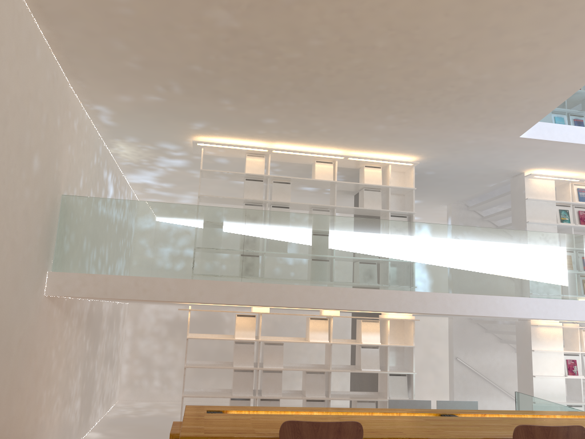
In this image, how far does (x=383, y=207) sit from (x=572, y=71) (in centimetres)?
297

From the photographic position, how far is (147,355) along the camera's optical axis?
32.2 ft

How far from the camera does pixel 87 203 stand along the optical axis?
504 cm

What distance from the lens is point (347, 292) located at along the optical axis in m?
5.21

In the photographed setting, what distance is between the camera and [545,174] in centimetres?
727

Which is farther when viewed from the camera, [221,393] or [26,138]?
[221,393]

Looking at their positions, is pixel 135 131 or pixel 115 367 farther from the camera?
pixel 115 367

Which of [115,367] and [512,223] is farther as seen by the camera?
[115,367]

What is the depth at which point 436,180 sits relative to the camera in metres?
7.87

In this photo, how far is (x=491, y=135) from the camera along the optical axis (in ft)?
19.3

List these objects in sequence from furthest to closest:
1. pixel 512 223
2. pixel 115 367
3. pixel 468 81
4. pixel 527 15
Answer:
pixel 115 367, pixel 512 223, pixel 468 81, pixel 527 15

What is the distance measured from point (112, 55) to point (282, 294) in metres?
2.73

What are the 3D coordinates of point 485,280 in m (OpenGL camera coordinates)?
(2.14, -0.67, -5.61)

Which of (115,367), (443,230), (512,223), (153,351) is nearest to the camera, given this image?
(443,230)

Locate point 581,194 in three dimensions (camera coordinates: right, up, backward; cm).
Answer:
(415, 36, -727)

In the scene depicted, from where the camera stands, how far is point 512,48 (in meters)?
4.22

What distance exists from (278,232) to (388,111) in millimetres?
1736

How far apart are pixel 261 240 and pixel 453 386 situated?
17.6ft

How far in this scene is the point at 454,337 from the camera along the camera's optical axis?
29.2 ft

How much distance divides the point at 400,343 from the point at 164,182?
4.73 m

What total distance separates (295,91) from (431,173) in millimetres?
3243

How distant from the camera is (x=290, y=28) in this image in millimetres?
4062

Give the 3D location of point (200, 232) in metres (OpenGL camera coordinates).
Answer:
(-0.94, -0.14, -5.17)
